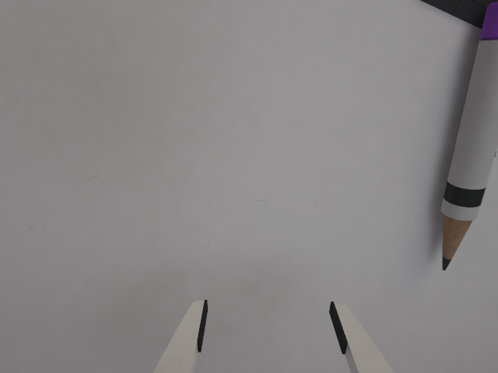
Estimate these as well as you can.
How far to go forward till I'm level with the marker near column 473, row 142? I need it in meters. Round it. Around 0.03 meters.
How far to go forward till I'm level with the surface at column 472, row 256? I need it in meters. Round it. Around 0.04 meters.
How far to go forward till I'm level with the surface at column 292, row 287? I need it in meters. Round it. Around 0.04 meters.
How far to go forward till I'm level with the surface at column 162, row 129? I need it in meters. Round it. Around 0.04 meters.
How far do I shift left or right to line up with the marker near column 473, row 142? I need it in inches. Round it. 3 inches to the right.
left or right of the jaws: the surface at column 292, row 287 Right.
